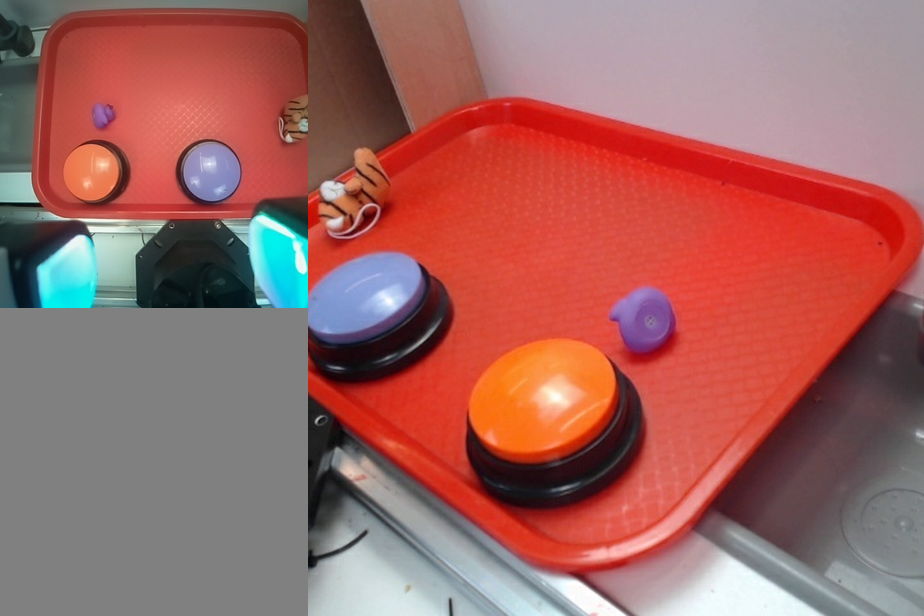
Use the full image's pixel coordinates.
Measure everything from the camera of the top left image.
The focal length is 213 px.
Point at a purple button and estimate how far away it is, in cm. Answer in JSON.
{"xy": [209, 171], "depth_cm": 25.5}
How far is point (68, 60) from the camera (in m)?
0.30
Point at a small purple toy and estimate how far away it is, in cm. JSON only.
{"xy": [102, 115], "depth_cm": 26.9}
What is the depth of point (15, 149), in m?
0.29
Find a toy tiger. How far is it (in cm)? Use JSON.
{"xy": [298, 118], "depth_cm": 26.2}
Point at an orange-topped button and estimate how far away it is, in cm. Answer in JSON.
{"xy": [94, 173], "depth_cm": 25.5}
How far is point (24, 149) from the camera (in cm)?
29.0
